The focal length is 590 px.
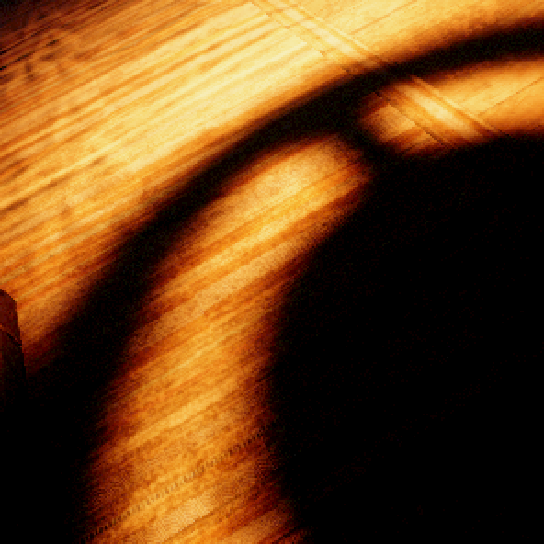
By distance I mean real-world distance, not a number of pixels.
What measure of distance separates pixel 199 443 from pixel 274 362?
12.4 inches

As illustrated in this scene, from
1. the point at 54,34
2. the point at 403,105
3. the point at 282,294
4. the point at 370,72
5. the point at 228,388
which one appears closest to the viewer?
the point at 228,388

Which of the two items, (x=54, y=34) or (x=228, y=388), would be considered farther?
(x=54, y=34)

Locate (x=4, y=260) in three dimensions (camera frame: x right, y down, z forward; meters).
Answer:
(-1.15, -0.07, 2.65)

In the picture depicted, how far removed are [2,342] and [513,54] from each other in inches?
93.2

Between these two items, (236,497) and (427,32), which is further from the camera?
(427,32)

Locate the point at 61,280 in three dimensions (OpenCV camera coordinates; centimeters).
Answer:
(-84, 2, 244)

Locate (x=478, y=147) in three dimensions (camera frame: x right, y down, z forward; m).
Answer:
(0.79, -0.48, 2.14)

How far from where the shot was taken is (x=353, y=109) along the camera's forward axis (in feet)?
8.32

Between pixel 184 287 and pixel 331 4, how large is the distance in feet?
6.91

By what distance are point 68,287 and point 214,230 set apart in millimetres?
615

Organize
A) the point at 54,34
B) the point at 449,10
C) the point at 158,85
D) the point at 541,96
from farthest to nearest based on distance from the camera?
the point at 54,34 > the point at 158,85 > the point at 449,10 > the point at 541,96

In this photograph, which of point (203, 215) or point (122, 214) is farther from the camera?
point (122, 214)

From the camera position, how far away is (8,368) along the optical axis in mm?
2077

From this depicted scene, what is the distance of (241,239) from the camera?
2250 millimetres

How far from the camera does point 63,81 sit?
3684 millimetres

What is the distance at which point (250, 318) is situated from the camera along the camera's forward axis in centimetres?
200

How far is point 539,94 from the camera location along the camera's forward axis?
7.41 feet

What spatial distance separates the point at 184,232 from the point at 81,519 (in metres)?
1.06

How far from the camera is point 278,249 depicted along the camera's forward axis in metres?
2.16

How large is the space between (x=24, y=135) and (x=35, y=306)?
142cm

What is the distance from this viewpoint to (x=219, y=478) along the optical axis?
169cm

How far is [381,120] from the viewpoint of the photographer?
2.43 m
